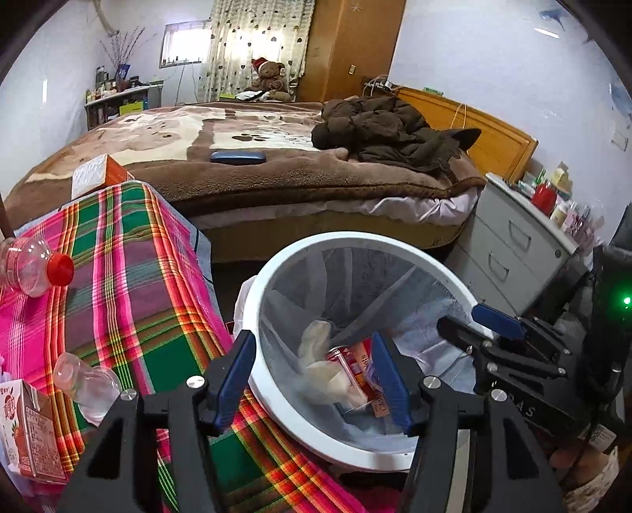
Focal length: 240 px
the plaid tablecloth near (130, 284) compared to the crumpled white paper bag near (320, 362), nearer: the plaid tablecloth
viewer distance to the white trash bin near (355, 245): 27.5 cm
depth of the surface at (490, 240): 65.7 cm
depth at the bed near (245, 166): 49.1 cm
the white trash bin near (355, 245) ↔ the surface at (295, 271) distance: 7.8 cm
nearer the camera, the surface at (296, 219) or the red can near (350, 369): the red can near (350, 369)
